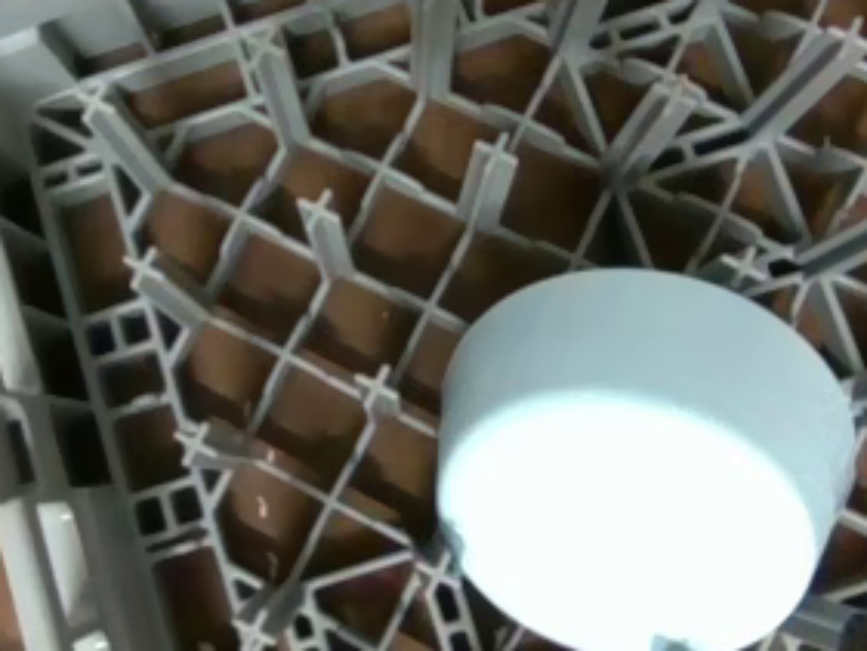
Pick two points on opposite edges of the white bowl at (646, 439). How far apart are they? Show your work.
Physical size ≈ 10.5 cm
Edge pixels: (439, 464), (850, 464)
Apparent size = 850 - 439 = 411 px
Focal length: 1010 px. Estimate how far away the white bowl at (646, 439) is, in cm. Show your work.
Depth = focal length · physical size / apparent size = 1010 · 10.5 / 411 = 25.8 cm
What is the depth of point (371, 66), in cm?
37.2
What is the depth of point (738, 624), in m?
0.266
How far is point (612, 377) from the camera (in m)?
0.250
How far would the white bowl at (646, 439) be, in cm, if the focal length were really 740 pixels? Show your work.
Depth = focal length · physical size / apparent size = 740 · 10.5 / 411 = 18.9 cm
